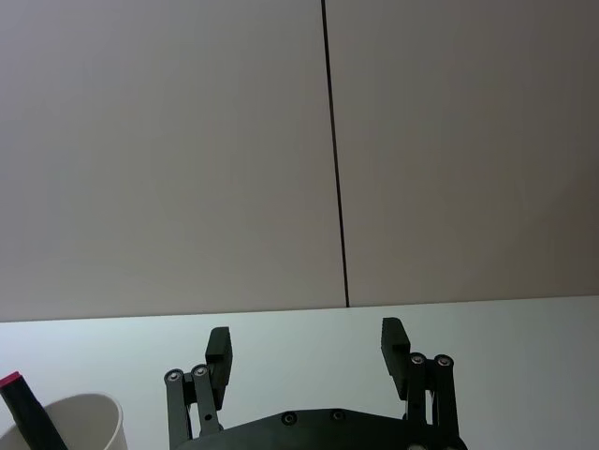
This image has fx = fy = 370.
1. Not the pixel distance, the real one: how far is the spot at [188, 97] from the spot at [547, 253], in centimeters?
roughly 49.4 centimeters
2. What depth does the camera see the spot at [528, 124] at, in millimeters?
roughly 410 millimeters
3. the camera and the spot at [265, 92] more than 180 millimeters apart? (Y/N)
Y
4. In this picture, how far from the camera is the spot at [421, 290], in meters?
roughly 0.517 meters
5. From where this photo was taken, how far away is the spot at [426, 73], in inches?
roughly 16.0 inches
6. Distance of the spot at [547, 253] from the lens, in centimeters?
roughly 46.8 centimeters
